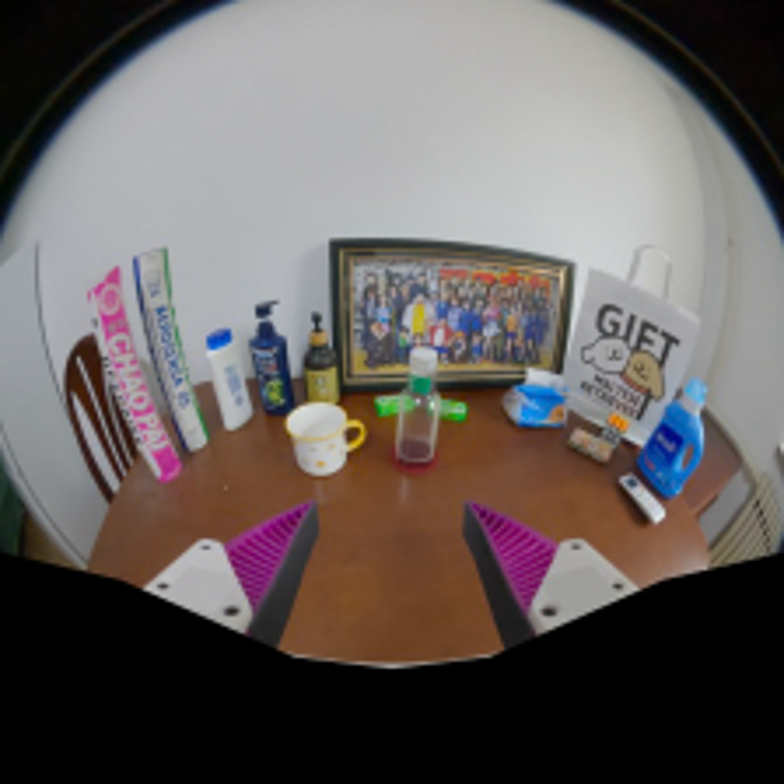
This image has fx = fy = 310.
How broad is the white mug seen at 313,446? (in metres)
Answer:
About 0.110 metres.
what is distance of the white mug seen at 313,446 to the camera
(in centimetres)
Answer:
About 44.8 centimetres.
